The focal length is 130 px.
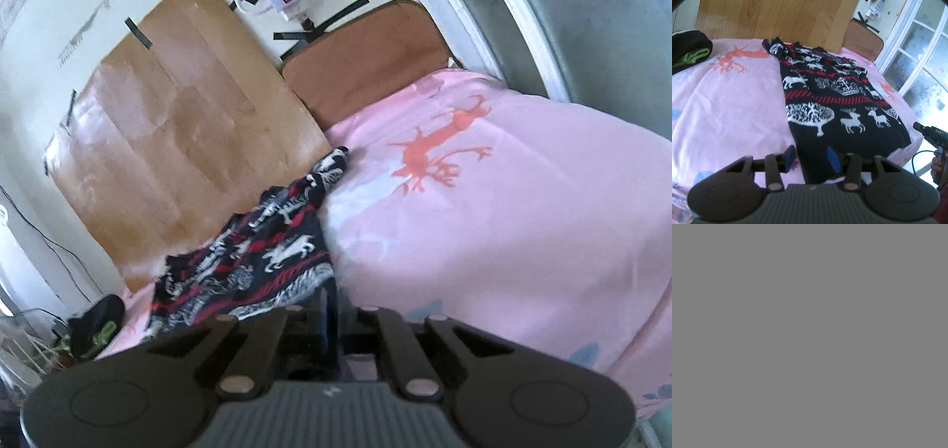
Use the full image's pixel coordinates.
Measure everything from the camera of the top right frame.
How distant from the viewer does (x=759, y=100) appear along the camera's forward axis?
0.638 ft

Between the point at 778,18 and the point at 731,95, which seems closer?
the point at 731,95

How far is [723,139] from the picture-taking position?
0.414 ft

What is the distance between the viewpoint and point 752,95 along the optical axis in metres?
0.20

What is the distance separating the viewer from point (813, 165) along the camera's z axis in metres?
0.14

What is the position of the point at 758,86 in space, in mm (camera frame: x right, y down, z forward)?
(-101, -60, 218)

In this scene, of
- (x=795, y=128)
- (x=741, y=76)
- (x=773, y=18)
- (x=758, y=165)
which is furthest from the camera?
(x=773, y=18)

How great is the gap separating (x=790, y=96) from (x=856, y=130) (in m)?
0.13

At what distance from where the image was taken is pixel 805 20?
46.1 centimetres

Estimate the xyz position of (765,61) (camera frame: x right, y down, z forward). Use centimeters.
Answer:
(-12.6, -15.1, 29.7)

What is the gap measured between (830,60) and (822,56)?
0.146 ft

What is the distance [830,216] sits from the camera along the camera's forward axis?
3.9 cm

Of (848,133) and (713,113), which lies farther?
(848,133)

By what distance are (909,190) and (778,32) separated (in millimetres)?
639

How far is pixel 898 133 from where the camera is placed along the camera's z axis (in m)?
0.25

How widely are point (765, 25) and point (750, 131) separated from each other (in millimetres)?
522

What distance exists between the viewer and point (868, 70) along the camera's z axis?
61.7 cm
